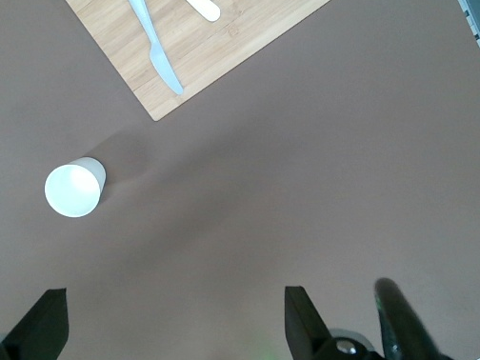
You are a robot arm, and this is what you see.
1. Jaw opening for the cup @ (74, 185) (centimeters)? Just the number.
7.9
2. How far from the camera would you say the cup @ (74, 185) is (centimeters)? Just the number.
51.2
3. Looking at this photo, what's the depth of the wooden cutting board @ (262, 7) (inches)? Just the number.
20.2
